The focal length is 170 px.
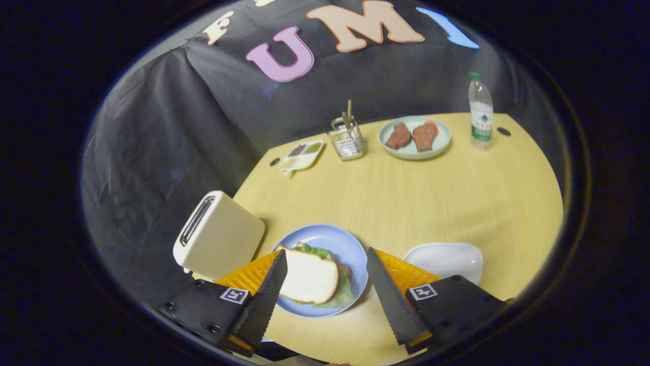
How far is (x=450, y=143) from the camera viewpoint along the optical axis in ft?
1.10

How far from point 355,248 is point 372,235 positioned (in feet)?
0.15

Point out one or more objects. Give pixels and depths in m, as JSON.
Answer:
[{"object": "greens", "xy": [341, 292], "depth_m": 0.212}, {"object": "blue plate", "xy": [350, 249], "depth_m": 0.267}, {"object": "white tray", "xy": [446, 259], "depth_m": 0.188}, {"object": "toaster", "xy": [218, 236], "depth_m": 0.279}]

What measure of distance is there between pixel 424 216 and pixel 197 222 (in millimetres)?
466

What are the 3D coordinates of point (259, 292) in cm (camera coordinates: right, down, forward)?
(-4.1, 6.9, 7.3)

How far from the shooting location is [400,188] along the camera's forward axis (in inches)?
12.86

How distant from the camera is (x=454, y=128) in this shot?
0.36 metres

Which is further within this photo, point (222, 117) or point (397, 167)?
point (222, 117)

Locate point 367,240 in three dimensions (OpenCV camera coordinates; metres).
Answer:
(0.070, 0.106, 0.283)

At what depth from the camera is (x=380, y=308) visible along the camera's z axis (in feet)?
0.59

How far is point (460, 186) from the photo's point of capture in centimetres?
25.7

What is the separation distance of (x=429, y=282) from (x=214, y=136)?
1008mm

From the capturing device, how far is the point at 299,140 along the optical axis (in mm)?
716

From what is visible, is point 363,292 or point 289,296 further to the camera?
point 289,296

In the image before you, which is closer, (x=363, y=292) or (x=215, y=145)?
(x=363, y=292)

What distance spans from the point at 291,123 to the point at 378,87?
17.31 inches

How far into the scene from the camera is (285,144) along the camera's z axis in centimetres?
75.3

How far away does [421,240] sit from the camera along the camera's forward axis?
238 mm
